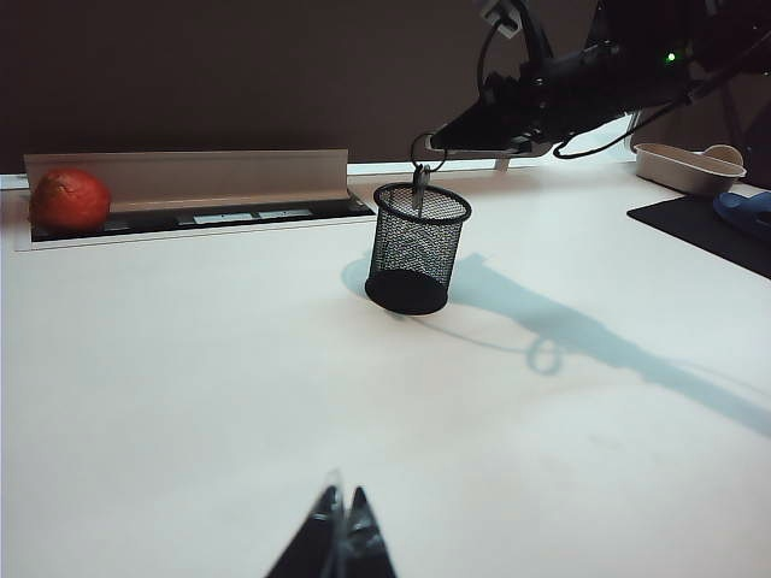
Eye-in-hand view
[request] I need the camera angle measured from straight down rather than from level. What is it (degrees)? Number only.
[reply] 60
